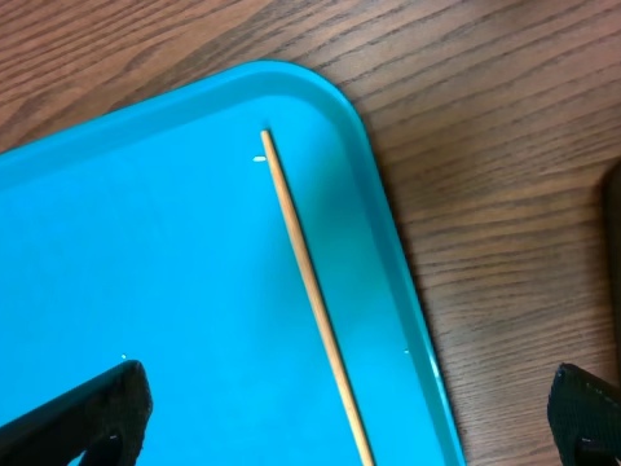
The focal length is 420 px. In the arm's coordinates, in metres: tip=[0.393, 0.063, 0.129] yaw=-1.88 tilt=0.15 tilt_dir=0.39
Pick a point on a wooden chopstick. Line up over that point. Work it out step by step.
Wooden chopstick: at (289, 211)
Going straight down, the gripper lands at: (372, 220)
Gap right in the picture ≈ -0.044 m
Gap up in the picture ≈ 0.003 m
Picture right, in the arm's axes = (cos(yaw), sin(yaw)) = (cos(-1.88), sin(-1.88)) = (-0.304, -0.953)
Picture up, in the arm's axes = (-sin(yaw), cos(yaw)) = (0.953, -0.304)
Move = gap right × picture right + gap up × picture up = -0.044 × (-0.304, -0.953) + 0.003 × (0.953, -0.304) = (0.016, 0.041) m
Goal = tip + move = (0.393, 0.063) + (0.016, 0.041) = (0.409, 0.104) m
Distance to move = √(0.016² + 0.041²) = 0.044 m
Lined up to begin with (within 0.02 m)? 0.044 ≥ 0.02, so no
